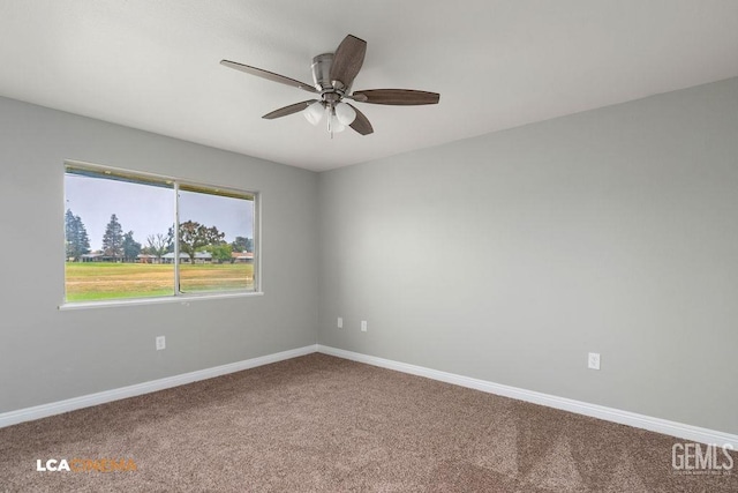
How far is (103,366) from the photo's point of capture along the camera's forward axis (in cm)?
301

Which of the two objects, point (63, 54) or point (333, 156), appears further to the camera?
point (333, 156)

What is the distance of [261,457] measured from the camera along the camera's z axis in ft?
7.19

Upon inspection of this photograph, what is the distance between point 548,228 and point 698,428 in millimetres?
1631

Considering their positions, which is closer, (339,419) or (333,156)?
(339,419)

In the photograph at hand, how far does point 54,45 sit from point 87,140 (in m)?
1.19

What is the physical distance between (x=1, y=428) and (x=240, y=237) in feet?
7.78

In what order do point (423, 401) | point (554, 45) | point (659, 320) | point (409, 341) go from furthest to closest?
1. point (409, 341)
2. point (423, 401)
3. point (659, 320)
4. point (554, 45)

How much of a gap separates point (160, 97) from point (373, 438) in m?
2.77

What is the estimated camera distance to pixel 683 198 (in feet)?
8.18

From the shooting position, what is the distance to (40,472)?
203 centimetres

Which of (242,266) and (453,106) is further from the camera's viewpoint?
(242,266)

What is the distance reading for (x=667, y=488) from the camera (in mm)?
1936

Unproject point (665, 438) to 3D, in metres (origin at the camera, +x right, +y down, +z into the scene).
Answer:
(1.97, 1.27, 2.45)

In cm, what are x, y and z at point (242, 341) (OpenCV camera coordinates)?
(-137, 102, 399)

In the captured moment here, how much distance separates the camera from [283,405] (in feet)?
9.73

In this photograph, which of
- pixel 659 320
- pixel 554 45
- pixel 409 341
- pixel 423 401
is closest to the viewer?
pixel 554 45

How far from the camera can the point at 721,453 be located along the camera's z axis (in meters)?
2.28

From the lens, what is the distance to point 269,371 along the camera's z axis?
12.8 feet

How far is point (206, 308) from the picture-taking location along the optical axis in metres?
3.72

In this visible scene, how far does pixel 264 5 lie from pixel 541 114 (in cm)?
224

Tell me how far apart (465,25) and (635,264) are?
207cm

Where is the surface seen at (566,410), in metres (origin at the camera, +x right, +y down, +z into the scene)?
(1.55, 1.28, 2.89)
